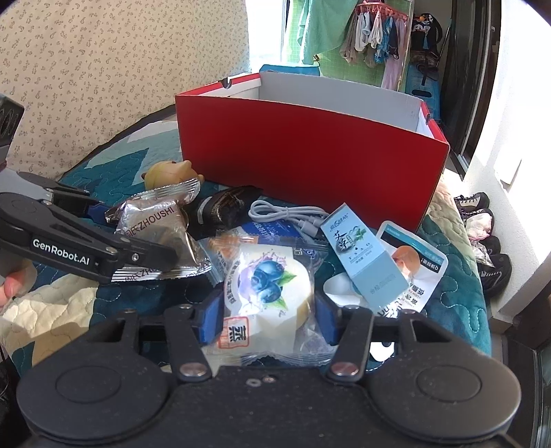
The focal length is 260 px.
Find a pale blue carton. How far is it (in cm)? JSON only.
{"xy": [374, 273], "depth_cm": 15.4}
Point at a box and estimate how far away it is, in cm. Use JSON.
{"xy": [322, 142], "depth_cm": 20.9}
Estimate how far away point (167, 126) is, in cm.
48.1
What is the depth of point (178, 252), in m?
0.186
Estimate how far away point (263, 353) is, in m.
0.116
